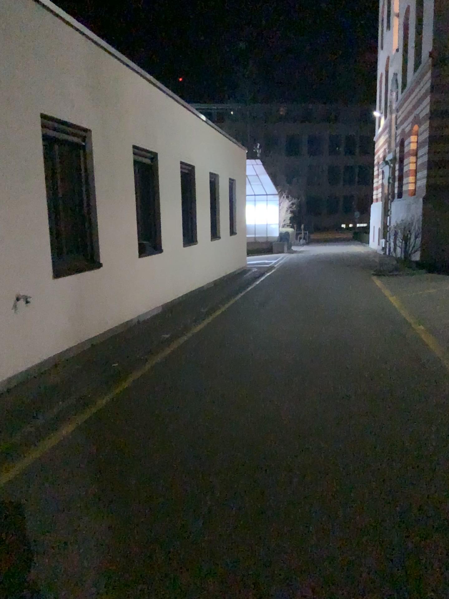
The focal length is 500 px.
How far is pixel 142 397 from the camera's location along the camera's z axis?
4695 millimetres

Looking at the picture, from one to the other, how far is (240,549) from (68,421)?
88.6 inches

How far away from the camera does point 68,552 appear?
7.98 ft

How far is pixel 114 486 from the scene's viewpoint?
121 inches

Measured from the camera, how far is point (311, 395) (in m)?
4.55

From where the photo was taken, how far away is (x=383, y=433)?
3.70m

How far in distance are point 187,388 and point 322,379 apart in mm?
1360

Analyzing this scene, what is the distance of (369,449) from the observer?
11.3 ft

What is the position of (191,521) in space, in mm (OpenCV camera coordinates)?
(-169, 1219, 2650)

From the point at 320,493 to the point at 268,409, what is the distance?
4.60ft

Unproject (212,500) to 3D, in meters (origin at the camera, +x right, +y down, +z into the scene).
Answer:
(-0.06, 1.19, 2.85)

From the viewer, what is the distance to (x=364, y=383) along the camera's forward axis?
4785 mm

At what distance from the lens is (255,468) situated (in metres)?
3.22

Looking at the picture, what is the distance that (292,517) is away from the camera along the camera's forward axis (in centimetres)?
266

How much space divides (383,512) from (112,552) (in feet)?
4.69

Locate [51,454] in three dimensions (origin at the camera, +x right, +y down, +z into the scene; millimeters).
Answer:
(-1229, 1150, 3553)
